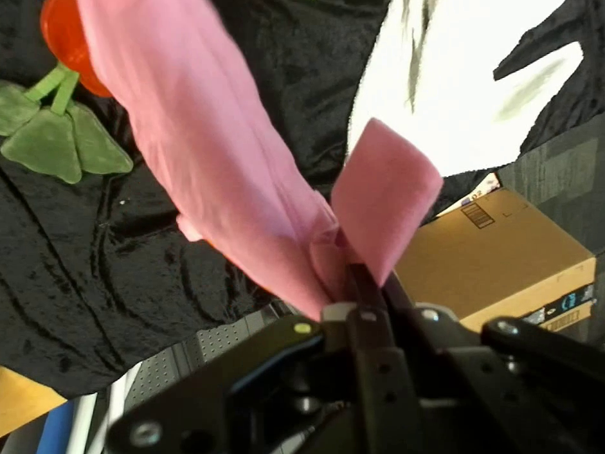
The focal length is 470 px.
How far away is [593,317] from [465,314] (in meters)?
2.281

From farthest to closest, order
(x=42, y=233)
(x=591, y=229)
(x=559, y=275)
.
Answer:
(x=591, y=229) > (x=559, y=275) > (x=42, y=233)

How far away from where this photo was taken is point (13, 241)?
457 millimetres

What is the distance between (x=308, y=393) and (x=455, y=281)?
35.14 inches

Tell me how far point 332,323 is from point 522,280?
886mm

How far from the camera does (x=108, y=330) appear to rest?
0.563 m

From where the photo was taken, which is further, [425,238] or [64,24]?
[425,238]

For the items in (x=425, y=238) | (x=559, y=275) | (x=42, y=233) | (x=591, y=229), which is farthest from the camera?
(x=591, y=229)

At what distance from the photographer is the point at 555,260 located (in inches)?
36.28

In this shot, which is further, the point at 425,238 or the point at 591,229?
the point at 591,229

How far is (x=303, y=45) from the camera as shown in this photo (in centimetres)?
42.9

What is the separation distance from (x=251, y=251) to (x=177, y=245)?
35.5 centimetres

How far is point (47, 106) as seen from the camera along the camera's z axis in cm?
35.6

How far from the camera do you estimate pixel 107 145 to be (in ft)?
1.318

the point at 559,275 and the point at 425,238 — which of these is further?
the point at 425,238

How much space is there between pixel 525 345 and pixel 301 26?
0.371 metres

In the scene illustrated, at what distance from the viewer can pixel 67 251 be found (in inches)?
18.96

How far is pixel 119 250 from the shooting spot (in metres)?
0.500

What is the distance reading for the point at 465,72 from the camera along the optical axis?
46.4cm

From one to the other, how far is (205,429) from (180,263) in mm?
465

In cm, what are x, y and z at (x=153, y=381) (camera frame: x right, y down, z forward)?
(-38.4, 40.0, 120.3)

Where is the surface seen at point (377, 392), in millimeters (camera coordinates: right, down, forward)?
(14, 31, 90)

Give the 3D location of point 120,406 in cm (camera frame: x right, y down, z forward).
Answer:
(-44.1, 43.5, 112.4)
